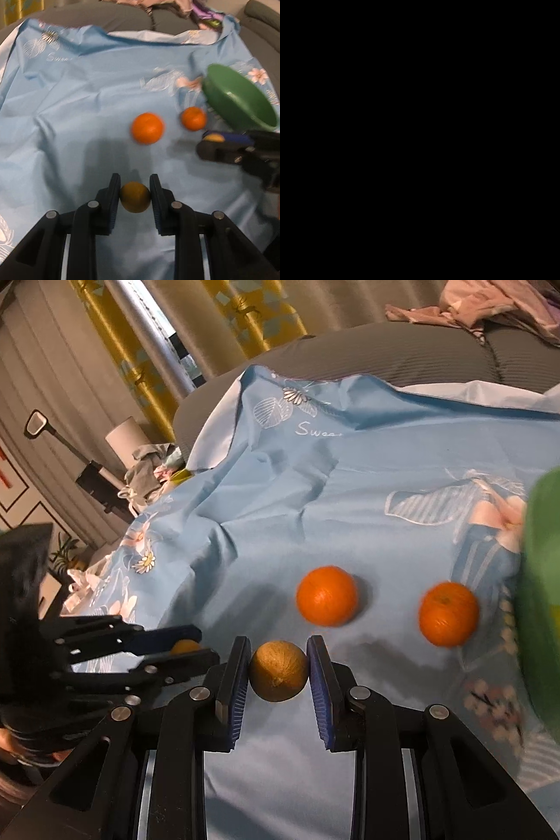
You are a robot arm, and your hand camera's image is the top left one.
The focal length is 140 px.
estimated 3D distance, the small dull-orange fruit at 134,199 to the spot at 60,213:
3.4in.
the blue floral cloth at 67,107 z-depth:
7.7in.
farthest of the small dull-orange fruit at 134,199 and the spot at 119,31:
The spot at 119,31.
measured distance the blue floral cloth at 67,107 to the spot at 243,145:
9.1in.
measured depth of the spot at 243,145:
3.6in.
